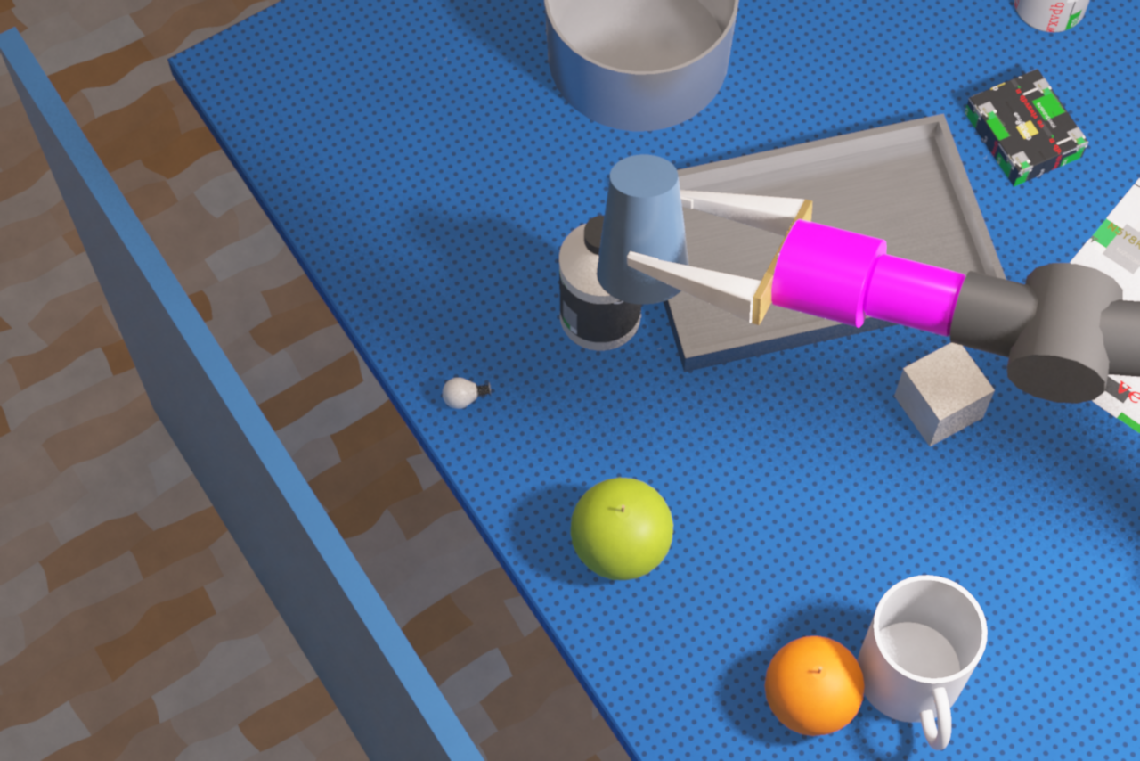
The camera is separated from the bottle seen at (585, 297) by 1.70 meters.
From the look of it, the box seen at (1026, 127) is 1.85 meters from the camera.
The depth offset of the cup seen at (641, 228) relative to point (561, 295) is -0.33 meters.
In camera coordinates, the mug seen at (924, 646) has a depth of 1.67 meters.
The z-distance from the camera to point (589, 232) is 1.67 meters.
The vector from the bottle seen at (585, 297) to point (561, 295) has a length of 0.05 meters.
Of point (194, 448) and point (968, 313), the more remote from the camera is point (194, 448).
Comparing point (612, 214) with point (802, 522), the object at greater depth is point (802, 522).
